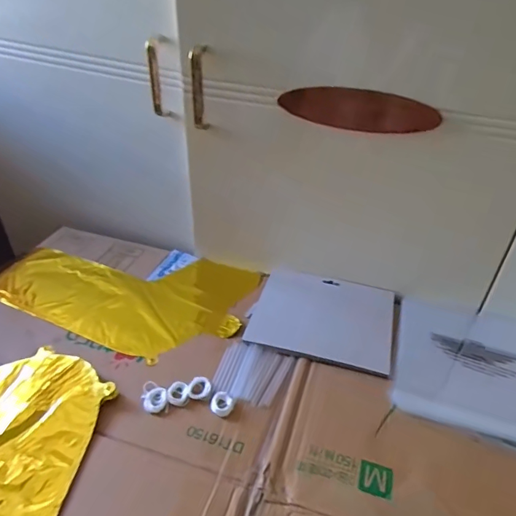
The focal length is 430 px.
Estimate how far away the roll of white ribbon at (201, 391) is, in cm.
50.5
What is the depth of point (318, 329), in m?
0.604
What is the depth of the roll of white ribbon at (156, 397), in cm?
49.4
